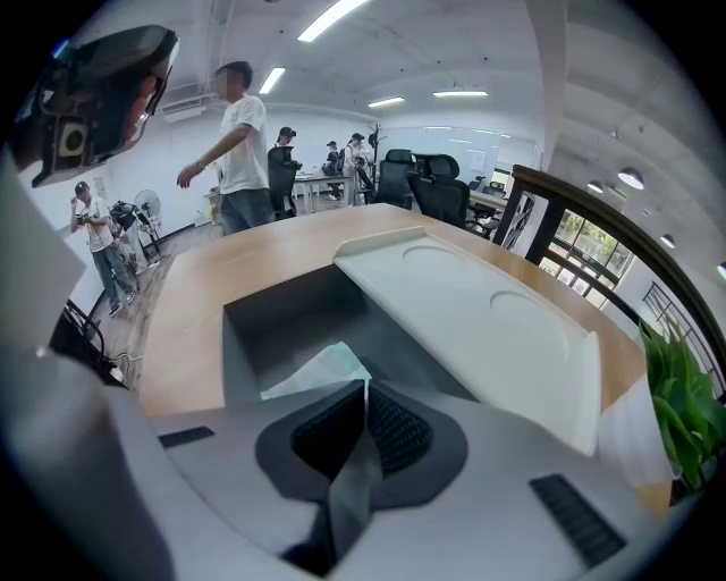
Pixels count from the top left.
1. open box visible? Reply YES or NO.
YES
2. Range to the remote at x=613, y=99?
I can't answer that: there isn't a remote in the photo.
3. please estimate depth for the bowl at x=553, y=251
No bowl in view, so I can't say.
